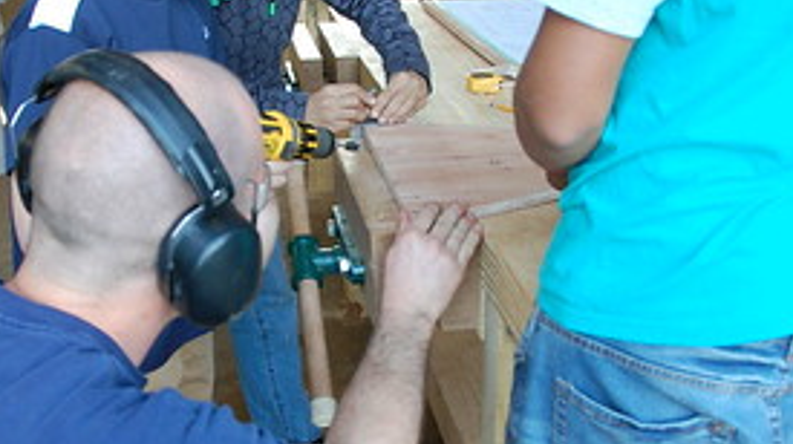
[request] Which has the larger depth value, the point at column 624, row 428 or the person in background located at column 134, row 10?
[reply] The person in background located at column 134, row 10
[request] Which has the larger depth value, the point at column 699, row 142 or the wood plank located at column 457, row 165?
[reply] The wood plank located at column 457, row 165
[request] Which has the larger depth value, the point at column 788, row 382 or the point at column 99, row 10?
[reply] The point at column 99, row 10
